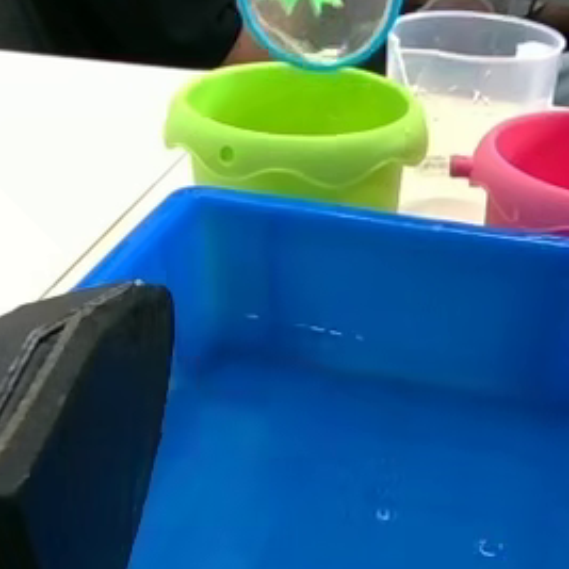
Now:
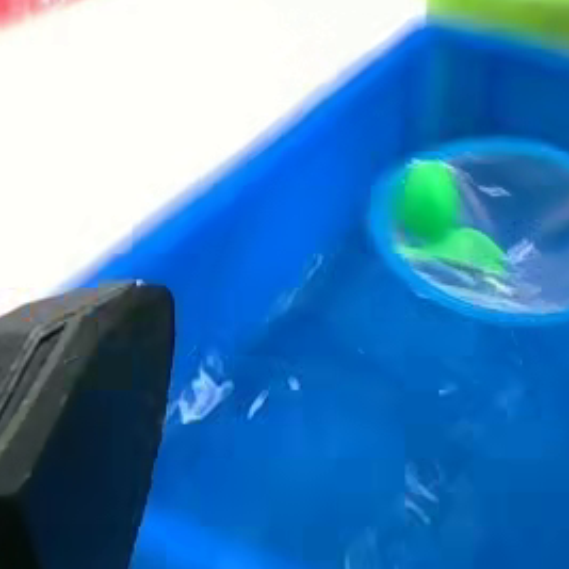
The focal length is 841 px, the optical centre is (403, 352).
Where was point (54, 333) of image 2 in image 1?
on the gripper
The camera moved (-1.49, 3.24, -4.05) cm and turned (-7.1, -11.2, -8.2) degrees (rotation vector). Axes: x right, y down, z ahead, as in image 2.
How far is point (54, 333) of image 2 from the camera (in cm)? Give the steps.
In image 1: it moves with the camera, so can't triangulate
Depth ≈ 7.2 cm
